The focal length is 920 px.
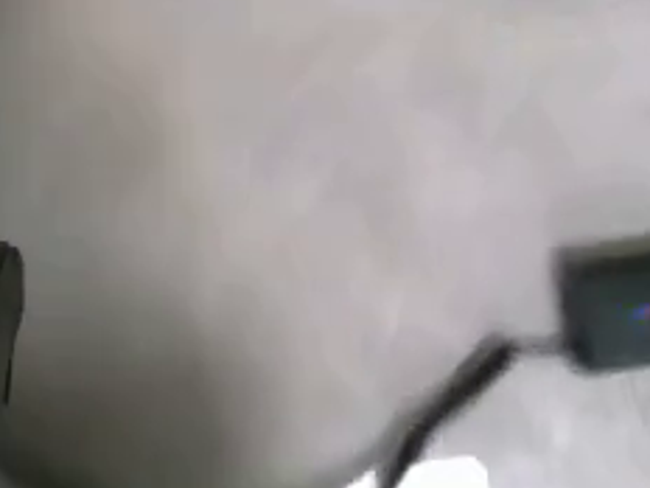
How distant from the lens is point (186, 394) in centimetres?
75.8

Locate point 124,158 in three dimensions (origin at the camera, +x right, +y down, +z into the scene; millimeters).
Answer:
(-172, -72, 783)

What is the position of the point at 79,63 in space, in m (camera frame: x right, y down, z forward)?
(-0.212, -0.155, 0.792)

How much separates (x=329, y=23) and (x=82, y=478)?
1.468 feet

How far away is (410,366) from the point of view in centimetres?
77.3

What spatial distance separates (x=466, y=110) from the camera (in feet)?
2.681

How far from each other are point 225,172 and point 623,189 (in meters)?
0.349

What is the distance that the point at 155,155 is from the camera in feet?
2.577

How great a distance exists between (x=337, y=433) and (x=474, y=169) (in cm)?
25.8

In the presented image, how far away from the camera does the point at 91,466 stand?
2.473 feet

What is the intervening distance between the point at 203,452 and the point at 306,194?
0.236 m

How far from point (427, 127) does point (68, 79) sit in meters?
0.312

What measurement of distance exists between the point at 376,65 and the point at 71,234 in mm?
305

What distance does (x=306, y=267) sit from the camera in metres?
0.782

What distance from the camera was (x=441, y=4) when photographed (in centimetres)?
84.0

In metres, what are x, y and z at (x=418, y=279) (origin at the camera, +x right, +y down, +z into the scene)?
(0.080, 0.031, 0.786)

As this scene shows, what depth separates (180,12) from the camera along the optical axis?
0.808 meters

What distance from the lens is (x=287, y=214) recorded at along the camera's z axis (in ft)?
2.583
